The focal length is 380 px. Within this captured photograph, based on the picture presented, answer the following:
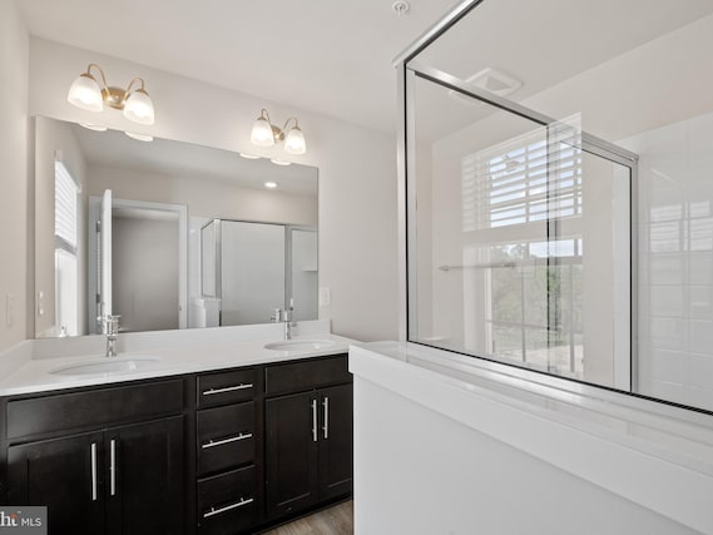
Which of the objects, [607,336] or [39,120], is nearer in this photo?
[607,336]

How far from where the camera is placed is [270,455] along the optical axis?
189 centimetres

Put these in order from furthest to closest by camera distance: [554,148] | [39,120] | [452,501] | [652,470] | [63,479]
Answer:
[39,120], [63,479], [554,148], [452,501], [652,470]

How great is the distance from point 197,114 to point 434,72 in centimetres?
163

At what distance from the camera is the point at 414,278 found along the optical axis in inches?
42.2

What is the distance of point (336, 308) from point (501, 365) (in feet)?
6.40

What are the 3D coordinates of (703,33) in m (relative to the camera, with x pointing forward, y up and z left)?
(0.73, 0.45, -0.67)

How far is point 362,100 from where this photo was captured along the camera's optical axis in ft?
7.98

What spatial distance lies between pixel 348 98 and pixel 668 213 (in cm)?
195

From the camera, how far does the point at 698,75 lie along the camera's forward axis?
0.77m

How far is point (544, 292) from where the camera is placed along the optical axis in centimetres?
102

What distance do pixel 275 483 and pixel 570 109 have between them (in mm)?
1989

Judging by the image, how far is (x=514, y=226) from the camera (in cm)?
111

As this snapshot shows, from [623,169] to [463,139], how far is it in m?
0.50

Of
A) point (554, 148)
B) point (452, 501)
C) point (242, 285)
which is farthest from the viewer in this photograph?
point (242, 285)

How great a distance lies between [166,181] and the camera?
2121 mm

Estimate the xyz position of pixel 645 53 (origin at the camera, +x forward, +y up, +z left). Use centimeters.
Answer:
(81, 46, -62)

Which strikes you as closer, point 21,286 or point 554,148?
point 554,148

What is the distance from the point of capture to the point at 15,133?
1608 mm

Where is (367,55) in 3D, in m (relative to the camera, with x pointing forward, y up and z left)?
(1.95, 1.09, -0.06)

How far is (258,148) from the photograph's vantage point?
240cm

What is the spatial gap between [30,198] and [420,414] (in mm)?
1984
